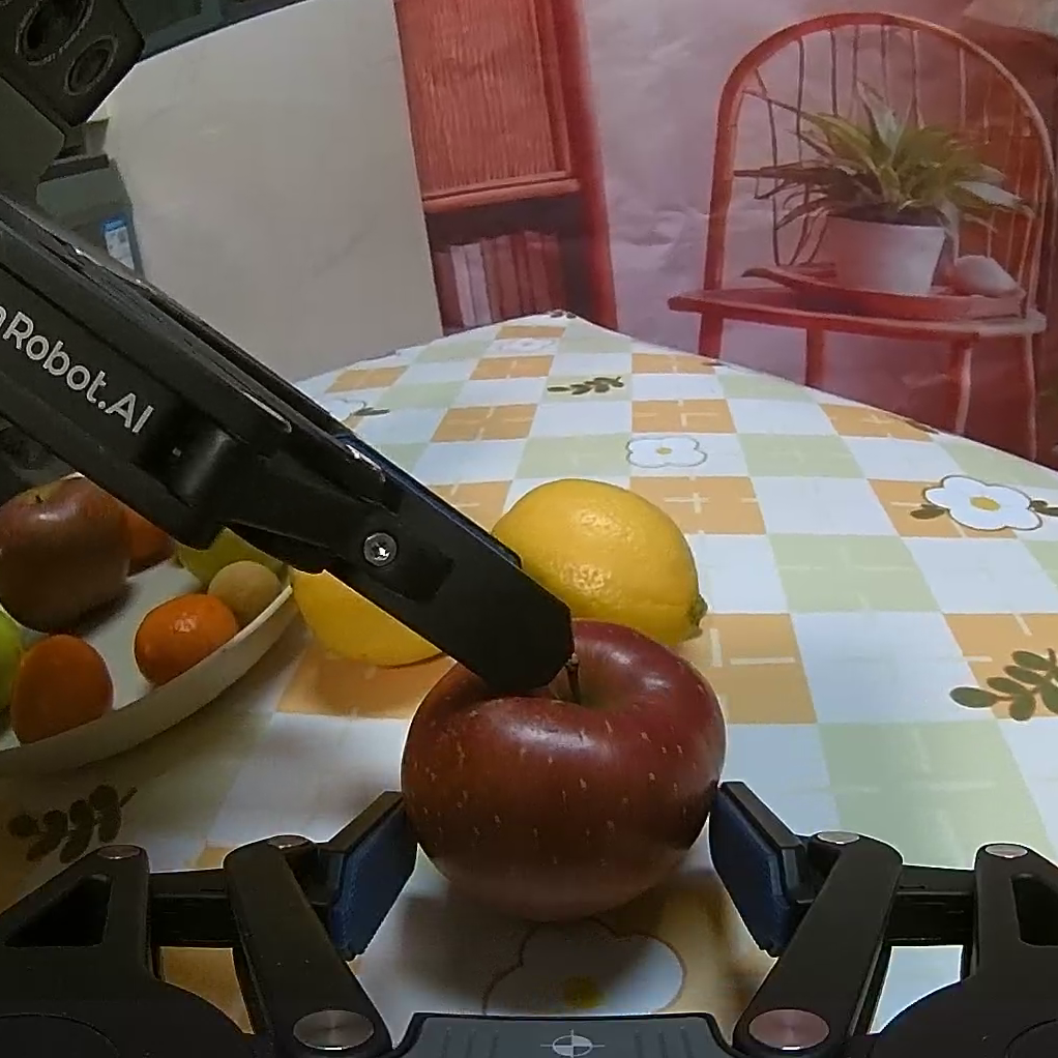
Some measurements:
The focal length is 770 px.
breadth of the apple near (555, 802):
3.9 cm
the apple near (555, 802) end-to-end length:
5.7 cm
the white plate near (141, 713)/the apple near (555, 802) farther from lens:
The white plate
